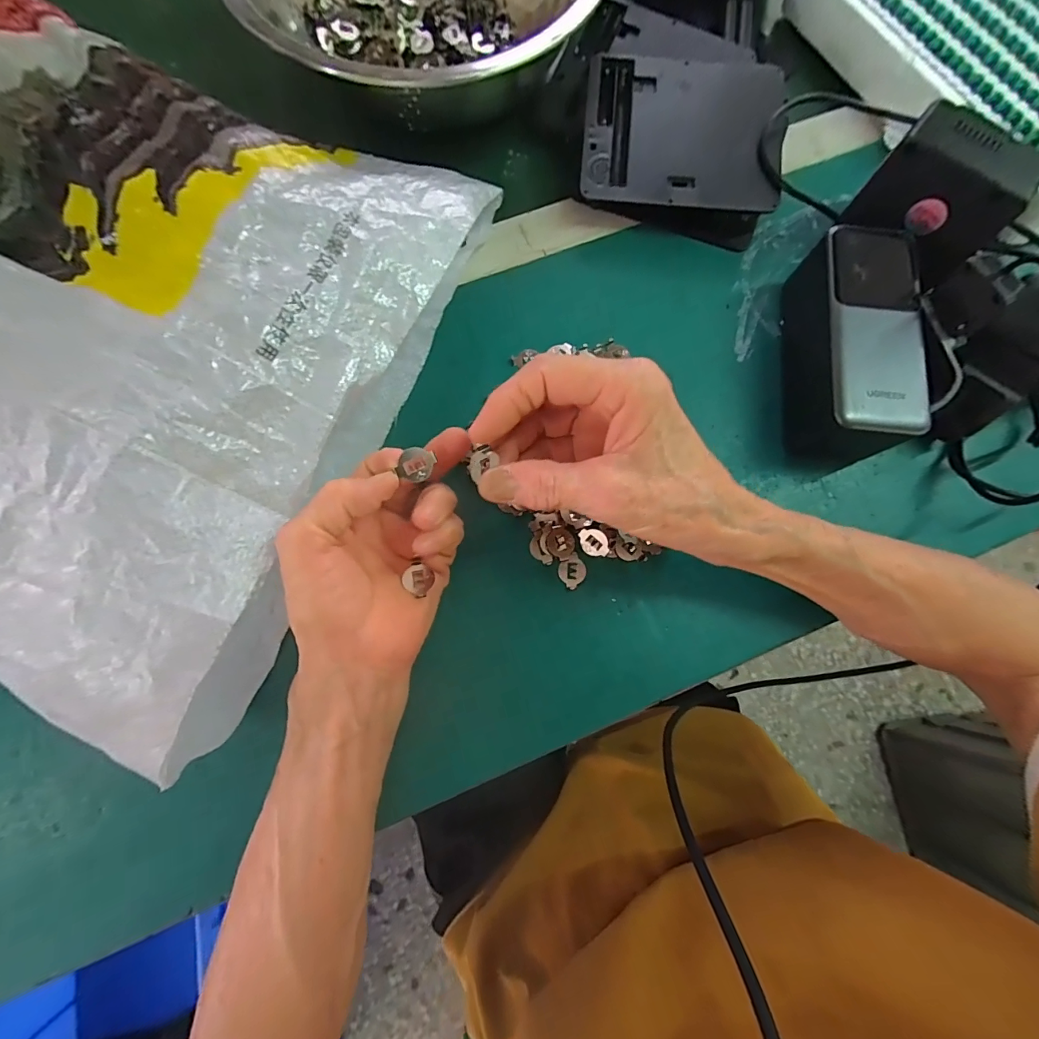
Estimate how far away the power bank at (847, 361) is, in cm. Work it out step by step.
Edge pixels: (842, 225), (852, 464)
Actual span ≈ 14.8 cm
Span in pixels = sqrt((852 - 842)^2 + (464 - 225)^2) = 239 px
Focal length ≈ 450 px
Distance = focal length * actual span / span in pixels = 450 * 14.8 / 239 = 27.9 cm
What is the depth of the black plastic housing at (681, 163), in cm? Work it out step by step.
Edge pixels: (580, 195), (780, 196)
Actual span ≈ 14.1 cm
Span in pixels = sqrt((780 - 580)^2 + (196 - 195)^2) = 200 px
Distance = focal length * actual span / span in pixels = 450 * 14.1 / 200 = 31.7 cm
